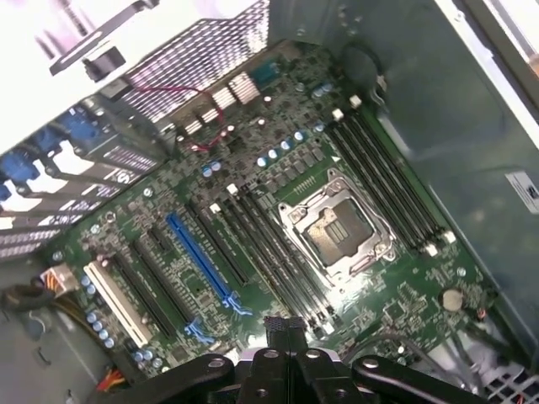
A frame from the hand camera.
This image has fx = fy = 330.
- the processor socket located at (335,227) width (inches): 3
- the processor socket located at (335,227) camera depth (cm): 31
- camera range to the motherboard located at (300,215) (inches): 12
